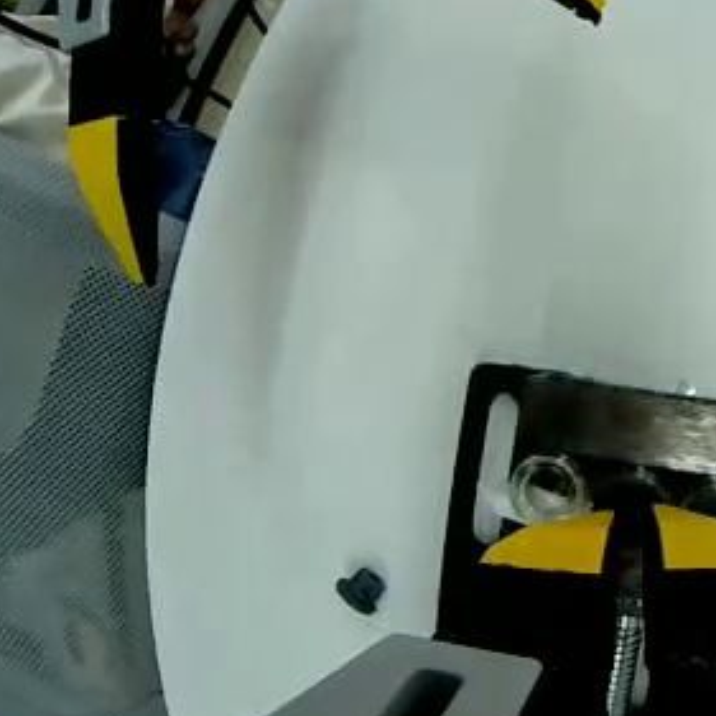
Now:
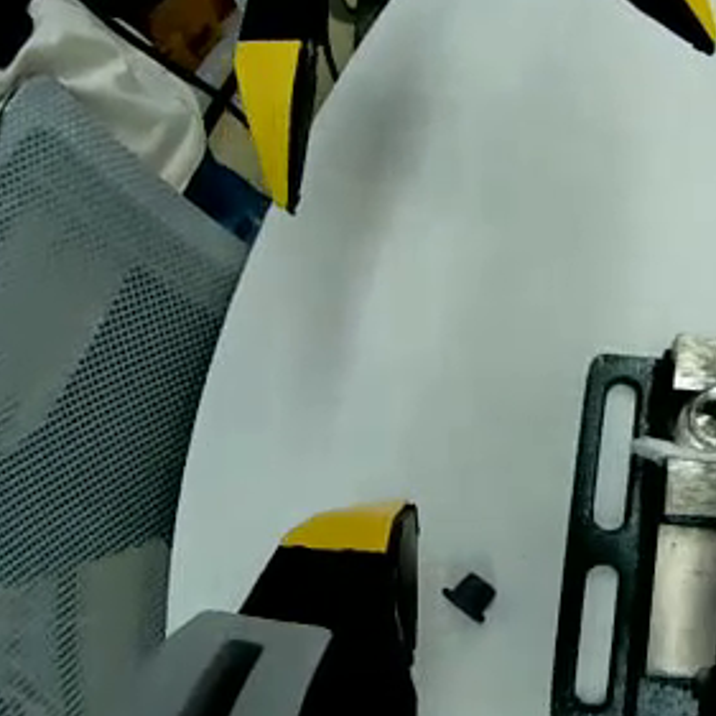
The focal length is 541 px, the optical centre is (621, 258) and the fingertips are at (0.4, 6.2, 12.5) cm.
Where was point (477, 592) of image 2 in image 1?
[369, 586]
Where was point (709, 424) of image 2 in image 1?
[539, 494]
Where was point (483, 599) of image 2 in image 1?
[374, 592]
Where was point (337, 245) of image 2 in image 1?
[263, 225]
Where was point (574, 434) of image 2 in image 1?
[454, 443]
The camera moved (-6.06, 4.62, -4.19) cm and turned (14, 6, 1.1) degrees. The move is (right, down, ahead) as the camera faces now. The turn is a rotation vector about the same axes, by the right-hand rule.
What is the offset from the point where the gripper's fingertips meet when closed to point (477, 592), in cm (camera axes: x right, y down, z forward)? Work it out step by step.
In image 1: (369, 586)
Lens distortion: too large to triangulate
Estimated depth ≈ 16.1 cm
Right of the camera ≈ -5.1 cm
Down from the camera ≈ 11.9 cm
From the fingertips = (right, down, depth) − fingertips = (-5.1, 11.9, 16.1) − (0.4, 6.2, 12.5) = (-5.5, 5.7, 3.6) cm
Would the fingertips close on that exact spot? no
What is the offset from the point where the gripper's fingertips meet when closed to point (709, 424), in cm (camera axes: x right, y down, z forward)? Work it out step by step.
In image 1: (539, 494)
Lens distortion: significant, but it mostly cancels in the depth
Without the rotation = (539, 494) rotated by (-14, -6, -1.1) degrees = (468, 685)
Parallax in y = 685 − 424 = 261 px
Pixels from centre = 685 − 258 = 427 px
Depth = (focal length × move down − pixels from centre × move ahead) / parallax = (541 × 4.62 − 427 × (-4.19)) / 261 = (2499.42 − (-1789.13)) / 261 = 4288.55 / 261 = 16.4 cm
Right of the camera ≈ 2.8 cm
Down from the camera ≈ 5.2 cm
From the fingertips = (right, down, depth) − fingertips = (2.8, 5.2, 16.4) − (0.4, 6.2, 12.5) = (2.4, -1.0, 3.9) cm
Would the fingertips close on that exact spot? no
